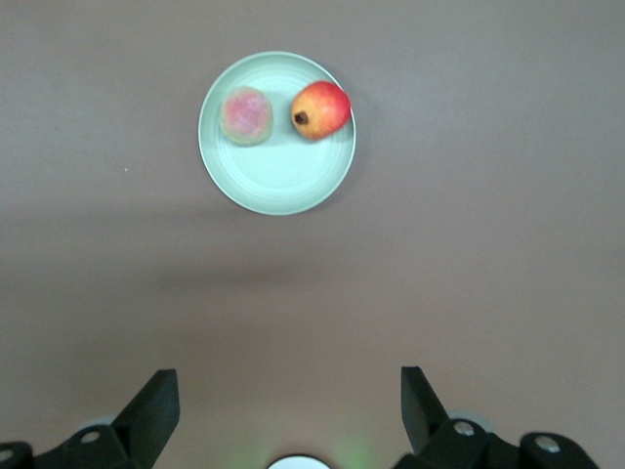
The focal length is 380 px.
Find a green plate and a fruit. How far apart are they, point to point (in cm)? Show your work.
Green plate: pixel (285, 175), depth ~ 56.9 cm
Fruit: pixel (322, 106), depth ~ 48.3 cm
Difference across the image ~ 9.1 cm
Depth difference = 56.9 - 48.3 = 8.6 cm
Distance = sqrt(difference across the image**2 + depth difference**2) = sqrt(9.1**2 + 8.6**2) = 12.5 cm
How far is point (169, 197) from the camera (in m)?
0.59
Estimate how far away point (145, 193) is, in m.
0.59
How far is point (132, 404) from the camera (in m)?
0.12
